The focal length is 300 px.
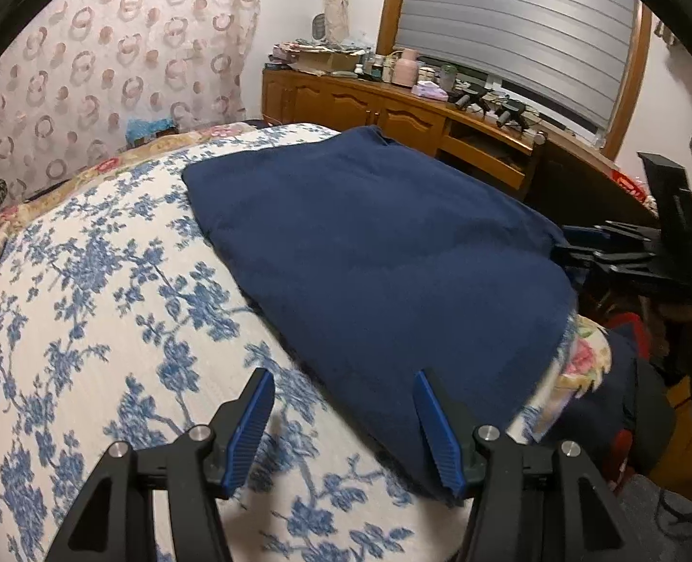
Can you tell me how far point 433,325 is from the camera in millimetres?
160

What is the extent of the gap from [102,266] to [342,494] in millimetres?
234

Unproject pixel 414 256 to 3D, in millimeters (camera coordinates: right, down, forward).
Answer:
(47, -17, 201)

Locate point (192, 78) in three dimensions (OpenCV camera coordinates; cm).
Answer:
(-100.9, -136.4, 142.0)

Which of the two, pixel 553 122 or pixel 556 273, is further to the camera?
pixel 553 122

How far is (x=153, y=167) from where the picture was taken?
0.988 feet

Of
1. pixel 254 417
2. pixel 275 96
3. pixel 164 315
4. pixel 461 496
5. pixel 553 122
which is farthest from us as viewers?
pixel 275 96

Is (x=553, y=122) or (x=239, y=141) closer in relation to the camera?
(x=239, y=141)

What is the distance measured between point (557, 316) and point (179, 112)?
218.3 cm

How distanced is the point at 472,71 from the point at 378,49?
63.2cm

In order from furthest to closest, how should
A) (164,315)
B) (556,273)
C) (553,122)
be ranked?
(553,122)
(556,273)
(164,315)

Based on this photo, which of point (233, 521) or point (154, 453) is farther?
point (233, 521)

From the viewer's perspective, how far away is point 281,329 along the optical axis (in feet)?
0.51

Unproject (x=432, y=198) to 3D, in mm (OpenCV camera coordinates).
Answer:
(78, -75, 252)

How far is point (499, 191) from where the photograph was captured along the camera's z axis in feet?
0.90

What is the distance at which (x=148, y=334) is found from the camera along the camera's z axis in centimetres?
14.6

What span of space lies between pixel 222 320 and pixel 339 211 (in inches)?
4.76

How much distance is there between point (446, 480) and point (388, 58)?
195.3 cm

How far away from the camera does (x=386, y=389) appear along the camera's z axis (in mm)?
131

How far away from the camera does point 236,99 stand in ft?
5.67

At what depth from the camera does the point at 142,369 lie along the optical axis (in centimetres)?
13.0

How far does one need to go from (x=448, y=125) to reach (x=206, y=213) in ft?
3.91

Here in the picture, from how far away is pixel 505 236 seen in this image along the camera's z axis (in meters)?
0.23
